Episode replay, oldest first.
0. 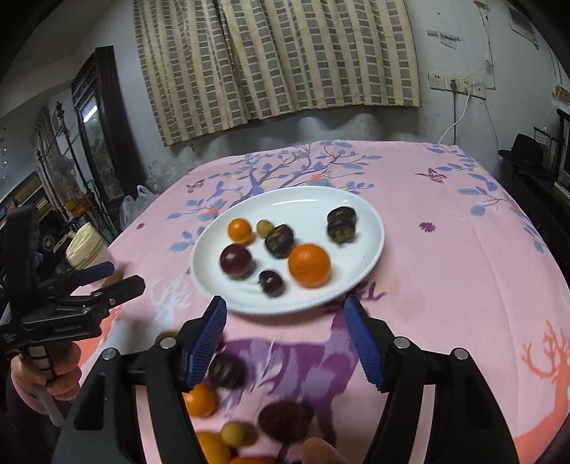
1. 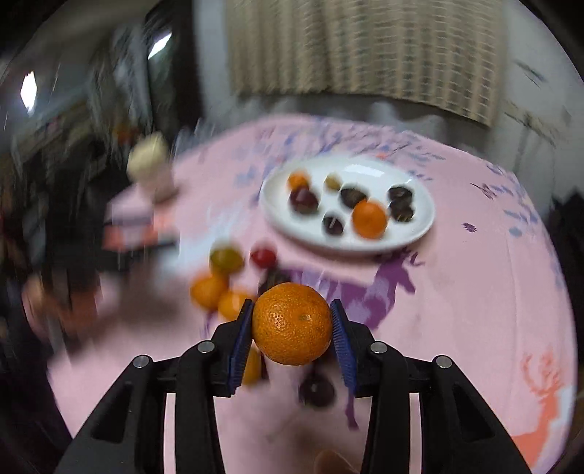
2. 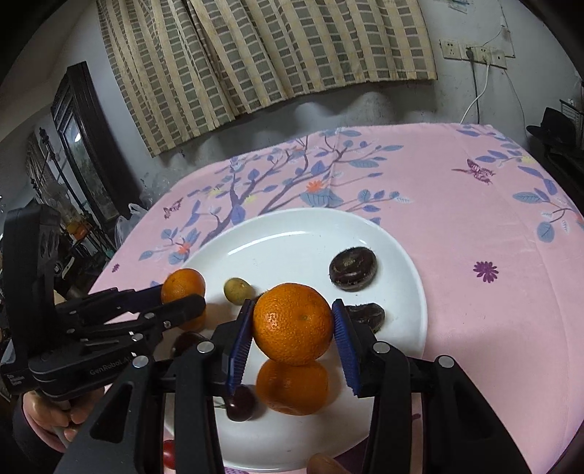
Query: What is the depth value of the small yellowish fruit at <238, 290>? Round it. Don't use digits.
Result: Twenty centimetres.
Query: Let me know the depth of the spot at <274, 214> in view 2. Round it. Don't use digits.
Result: Twenty-six centimetres.
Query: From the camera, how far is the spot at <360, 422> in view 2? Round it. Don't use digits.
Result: Eleven centimetres.
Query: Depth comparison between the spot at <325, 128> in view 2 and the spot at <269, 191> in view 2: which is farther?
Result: The spot at <325, 128> in view 2.
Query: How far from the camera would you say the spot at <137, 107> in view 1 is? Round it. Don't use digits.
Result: One hundred forty-five centimetres.
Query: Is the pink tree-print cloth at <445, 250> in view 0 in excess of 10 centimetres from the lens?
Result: Yes.
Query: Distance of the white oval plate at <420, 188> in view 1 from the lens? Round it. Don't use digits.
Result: Thirty-one centimetres.
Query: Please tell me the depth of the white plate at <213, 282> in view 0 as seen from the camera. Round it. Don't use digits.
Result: Twenty-six centimetres.
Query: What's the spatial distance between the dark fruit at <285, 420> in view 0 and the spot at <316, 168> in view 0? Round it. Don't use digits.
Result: Forty-eight centimetres.
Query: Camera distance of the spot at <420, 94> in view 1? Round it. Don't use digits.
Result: Sixty-nine centimetres.
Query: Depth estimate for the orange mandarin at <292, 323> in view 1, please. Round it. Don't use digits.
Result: Ten centimetres.
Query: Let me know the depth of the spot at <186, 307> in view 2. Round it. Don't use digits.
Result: Fourteen centimetres.
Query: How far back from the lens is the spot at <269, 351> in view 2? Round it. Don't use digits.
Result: Ten centimetres.
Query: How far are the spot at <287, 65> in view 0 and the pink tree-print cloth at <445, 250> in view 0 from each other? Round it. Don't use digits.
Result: Ninety-nine centimetres.
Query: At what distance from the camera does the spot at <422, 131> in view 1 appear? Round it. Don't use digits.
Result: Eighty-four centimetres.
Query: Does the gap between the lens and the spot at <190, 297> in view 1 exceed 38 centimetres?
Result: No.
